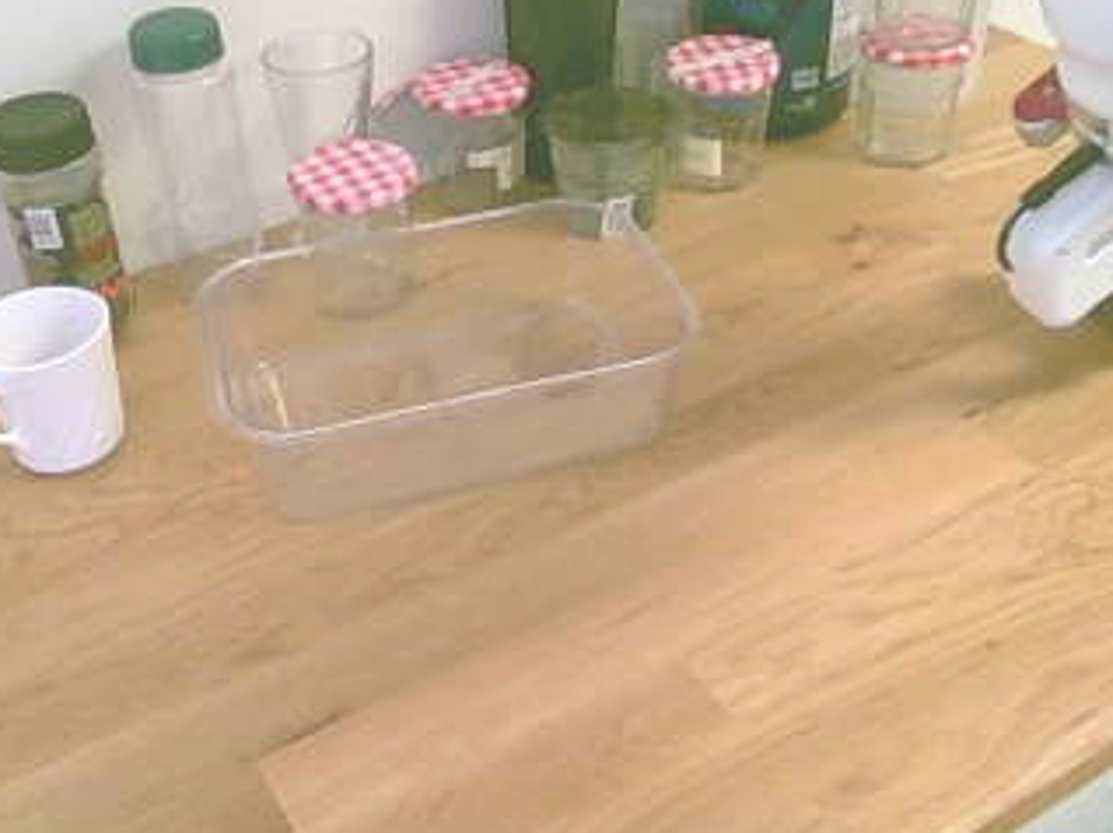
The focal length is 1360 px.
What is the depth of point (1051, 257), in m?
0.659
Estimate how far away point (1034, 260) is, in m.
0.664
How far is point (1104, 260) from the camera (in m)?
0.679
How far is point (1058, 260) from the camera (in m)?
0.662
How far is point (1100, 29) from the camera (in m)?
0.564
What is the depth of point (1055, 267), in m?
0.664
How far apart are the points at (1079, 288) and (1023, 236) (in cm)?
5.0
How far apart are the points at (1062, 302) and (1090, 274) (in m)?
0.019
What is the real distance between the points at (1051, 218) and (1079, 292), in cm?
5.2
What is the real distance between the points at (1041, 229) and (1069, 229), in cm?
1.3
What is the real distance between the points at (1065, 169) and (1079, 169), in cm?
0.6
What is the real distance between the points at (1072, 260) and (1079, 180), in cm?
4.1
